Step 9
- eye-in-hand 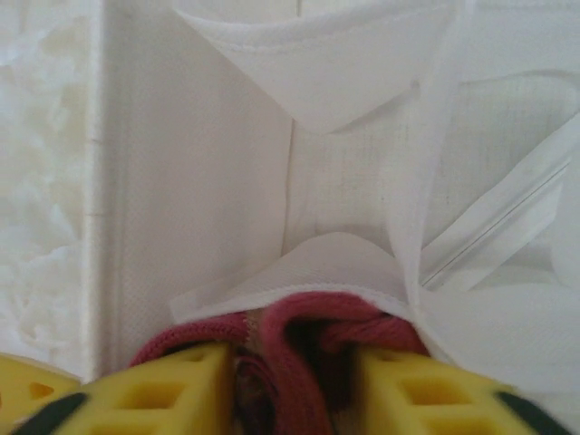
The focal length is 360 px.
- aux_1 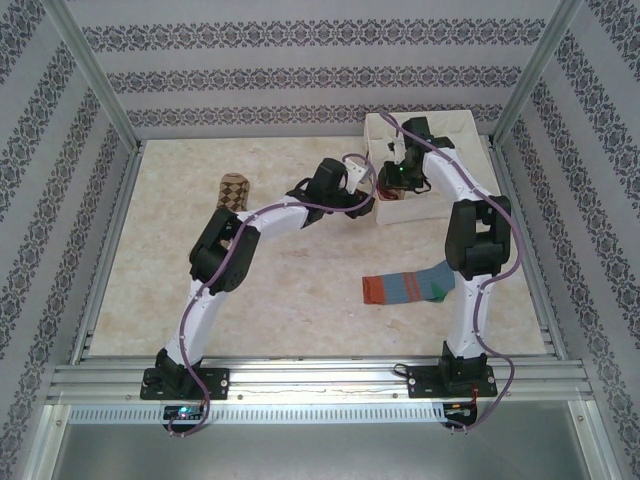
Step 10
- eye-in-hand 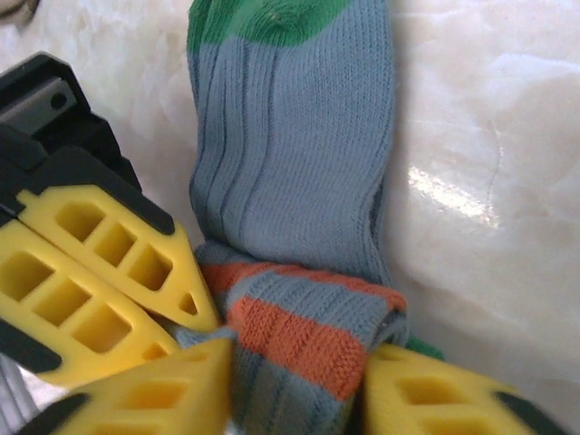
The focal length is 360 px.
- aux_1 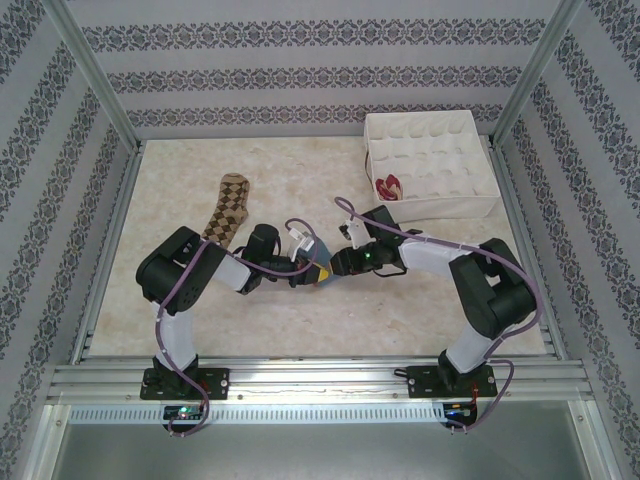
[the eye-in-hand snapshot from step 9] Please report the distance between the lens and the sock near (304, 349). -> Approximately 8.7 cm.
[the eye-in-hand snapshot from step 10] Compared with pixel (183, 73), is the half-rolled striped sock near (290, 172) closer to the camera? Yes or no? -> Yes.
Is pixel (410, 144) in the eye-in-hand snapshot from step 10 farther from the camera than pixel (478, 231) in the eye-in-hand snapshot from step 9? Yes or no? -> No.
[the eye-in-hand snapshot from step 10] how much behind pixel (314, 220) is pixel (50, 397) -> Approximately 13.9 cm.
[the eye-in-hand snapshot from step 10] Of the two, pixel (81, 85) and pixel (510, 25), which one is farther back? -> Pixel (81, 85).
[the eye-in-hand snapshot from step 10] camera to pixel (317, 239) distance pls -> Approximately 10.5 cm.
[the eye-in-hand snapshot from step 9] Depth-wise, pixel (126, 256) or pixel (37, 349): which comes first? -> Pixel (126, 256).
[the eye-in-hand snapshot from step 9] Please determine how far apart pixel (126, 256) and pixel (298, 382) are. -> Approximately 4.9 cm.
